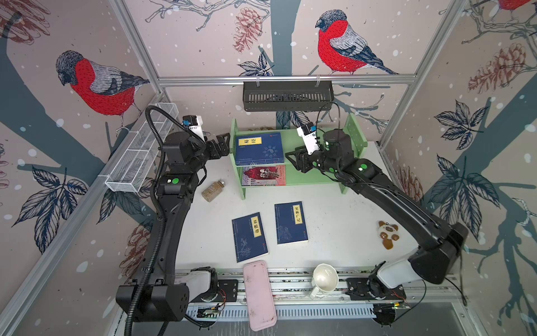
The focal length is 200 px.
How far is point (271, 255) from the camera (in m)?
0.82
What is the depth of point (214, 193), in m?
0.97
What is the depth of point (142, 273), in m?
0.38
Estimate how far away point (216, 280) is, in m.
0.69
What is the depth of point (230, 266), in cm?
81.2
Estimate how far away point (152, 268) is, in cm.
38.7
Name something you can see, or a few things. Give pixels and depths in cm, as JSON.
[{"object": "red pink Hamlet book", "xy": [257, 175], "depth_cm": 92.5}, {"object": "white ceramic mug", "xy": [325, 278], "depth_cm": 75.8}, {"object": "glass spice jar", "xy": [209, 193], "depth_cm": 95.9}, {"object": "pink pencil case", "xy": [258, 287], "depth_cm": 73.1}]
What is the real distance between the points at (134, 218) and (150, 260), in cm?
53.2
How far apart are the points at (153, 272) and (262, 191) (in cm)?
65.7
